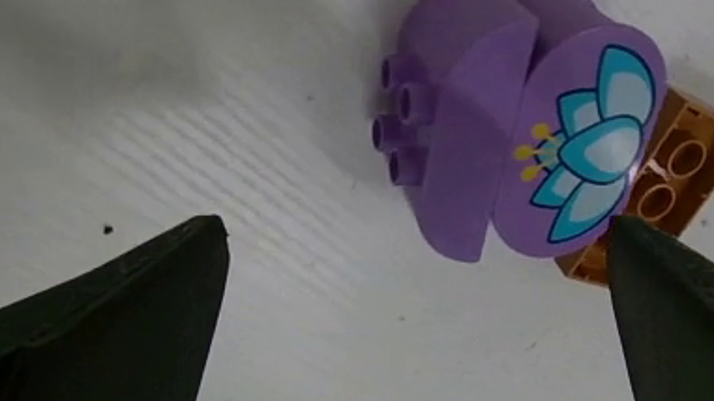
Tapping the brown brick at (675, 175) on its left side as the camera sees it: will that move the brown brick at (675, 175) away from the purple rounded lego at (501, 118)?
Yes.
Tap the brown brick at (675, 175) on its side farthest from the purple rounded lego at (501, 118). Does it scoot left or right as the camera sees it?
Left.
